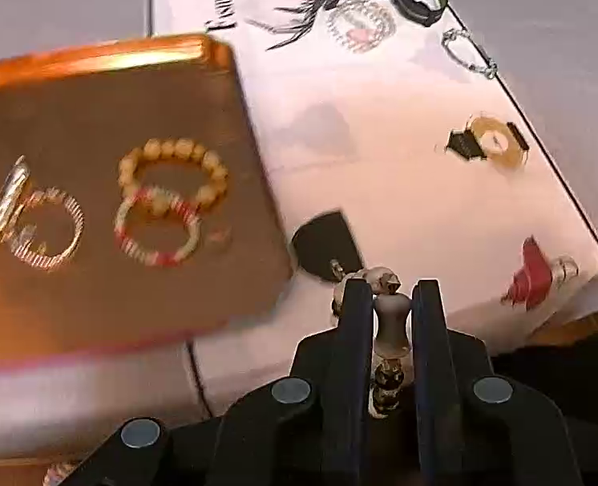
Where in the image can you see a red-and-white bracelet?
(156, 236)

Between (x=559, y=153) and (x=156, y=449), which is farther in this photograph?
(x=559, y=153)

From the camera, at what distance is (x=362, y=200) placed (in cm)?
35.3

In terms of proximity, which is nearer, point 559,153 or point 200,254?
point 200,254

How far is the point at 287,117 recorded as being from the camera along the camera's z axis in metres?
0.382

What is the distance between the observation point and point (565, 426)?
64mm

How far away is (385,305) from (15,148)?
0.340 m

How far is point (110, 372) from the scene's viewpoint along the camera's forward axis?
0.277m

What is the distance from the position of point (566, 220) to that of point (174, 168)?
0.312 metres

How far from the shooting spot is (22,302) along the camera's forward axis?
11.33 inches

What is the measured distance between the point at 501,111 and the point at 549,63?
0.120m

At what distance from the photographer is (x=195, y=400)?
0.284 meters

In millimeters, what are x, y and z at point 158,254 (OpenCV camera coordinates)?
(-92, 9, 313)

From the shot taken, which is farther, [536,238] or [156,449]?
[536,238]

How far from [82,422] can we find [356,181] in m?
0.254

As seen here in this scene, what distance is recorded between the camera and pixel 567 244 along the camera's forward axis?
0.354 meters

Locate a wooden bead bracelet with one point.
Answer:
(172,168)

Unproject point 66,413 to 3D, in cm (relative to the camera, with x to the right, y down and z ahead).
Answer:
(-14.3, 10.6, 26.4)

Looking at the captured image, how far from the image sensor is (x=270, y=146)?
0.367 metres
